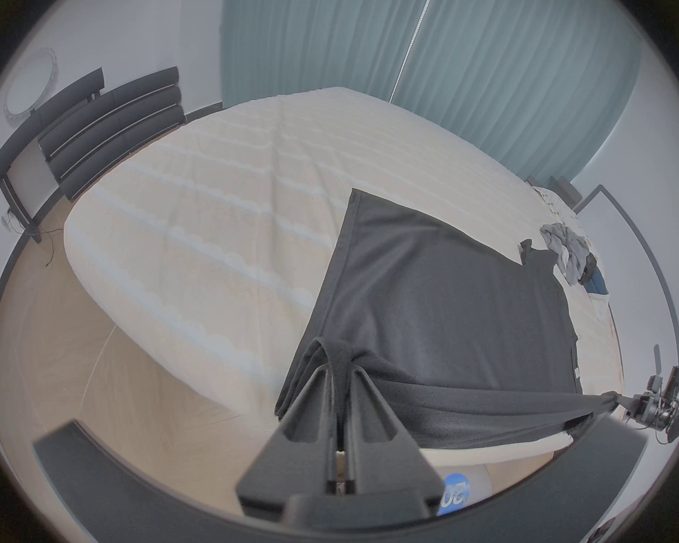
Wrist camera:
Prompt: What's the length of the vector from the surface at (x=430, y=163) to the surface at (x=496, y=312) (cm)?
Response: 41.7cm.

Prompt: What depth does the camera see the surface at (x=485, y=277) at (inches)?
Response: 10.0in.

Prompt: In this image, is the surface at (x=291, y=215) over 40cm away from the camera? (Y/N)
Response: N.

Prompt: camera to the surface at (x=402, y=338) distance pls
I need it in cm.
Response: 17.6cm.

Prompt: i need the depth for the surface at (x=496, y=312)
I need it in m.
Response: 0.214m.

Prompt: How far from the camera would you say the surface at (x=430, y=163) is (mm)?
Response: 445mm.

